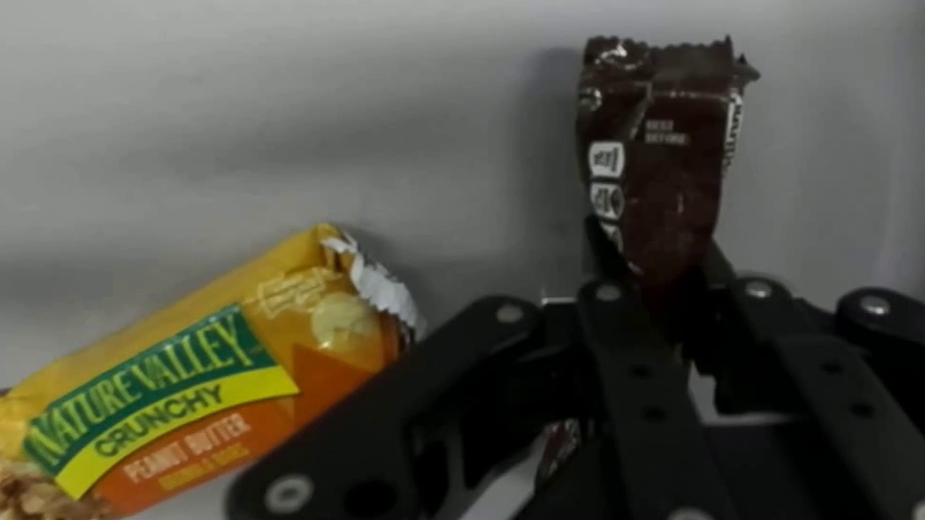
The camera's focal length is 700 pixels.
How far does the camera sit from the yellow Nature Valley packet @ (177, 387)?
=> 15.4 cm.
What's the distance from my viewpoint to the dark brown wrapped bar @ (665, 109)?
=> 12.8 cm.
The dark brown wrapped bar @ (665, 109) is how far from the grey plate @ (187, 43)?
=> 10.6 cm.
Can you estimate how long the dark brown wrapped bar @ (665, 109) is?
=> 4.7 cm.
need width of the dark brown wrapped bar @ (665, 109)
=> 2.8 cm.
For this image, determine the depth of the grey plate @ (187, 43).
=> 15.5 cm.
